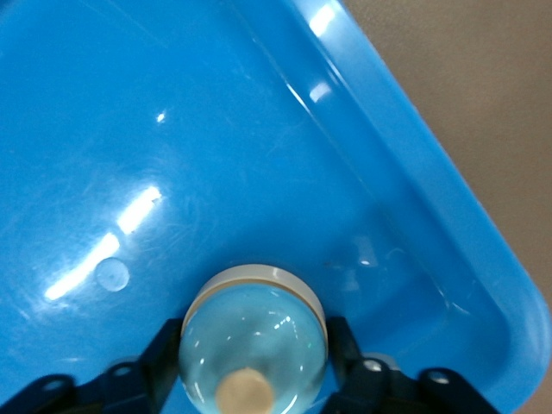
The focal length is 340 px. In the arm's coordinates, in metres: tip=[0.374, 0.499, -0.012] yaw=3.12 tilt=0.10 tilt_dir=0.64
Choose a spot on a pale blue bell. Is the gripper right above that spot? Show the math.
Pale blue bell: pixel (254, 336)
Where the gripper would land: (255, 329)
Error right in the picture ~ 0.006 m
Error up in the picture ~ 0.027 m (measured parallel to the ground, though from here the point appears below the landing spot)
Picture right, in the arm's axes = (cos(yaw), sin(yaw)) = (cos(3.12), sin(3.12)) = (-1.000, 0.022)
Picture up, in the arm's axes = (-sin(yaw), cos(yaw)) = (-0.022, -1.000)
Move = error right * picture right + error up * picture up = 0.006 * (-1.000, 0.022) + 0.027 * (-0.022, -1.000) = (-0.007, -0.027) m
Target = tip + move = (0.374, 0.499) + (-0.007, -0.027) = (0.367, 0.472) m
Length of the move = sqrt((-0.007)**2 + (-0.027)**2) = 0.028 m
Lined up (within 0.02 m)? 0.028 >= 0.02, so no
